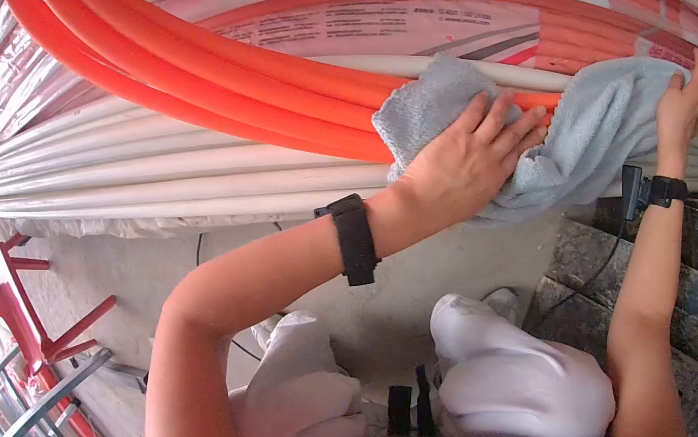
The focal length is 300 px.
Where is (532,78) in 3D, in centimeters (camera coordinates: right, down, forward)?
(19.0, -14.8, 25.3)

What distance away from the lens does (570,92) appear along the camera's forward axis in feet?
0.790

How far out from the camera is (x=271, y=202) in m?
0.355

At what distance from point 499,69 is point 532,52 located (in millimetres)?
55

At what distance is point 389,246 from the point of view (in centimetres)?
23.5

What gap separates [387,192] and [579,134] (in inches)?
7.98

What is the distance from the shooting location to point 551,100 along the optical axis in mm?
246

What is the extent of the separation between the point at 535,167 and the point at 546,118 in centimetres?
7.1

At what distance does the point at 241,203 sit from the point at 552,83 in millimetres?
385

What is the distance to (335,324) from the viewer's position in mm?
536

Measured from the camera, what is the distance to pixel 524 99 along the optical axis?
0.246 m

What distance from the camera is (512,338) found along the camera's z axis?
249 mm

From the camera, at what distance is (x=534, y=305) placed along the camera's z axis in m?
0.495

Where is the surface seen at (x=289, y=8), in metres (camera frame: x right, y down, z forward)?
(-0.068, -0.210, 0.252)

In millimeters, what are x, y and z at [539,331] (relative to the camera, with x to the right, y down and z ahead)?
(357, 224, 472)

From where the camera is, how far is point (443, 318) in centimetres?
42.7
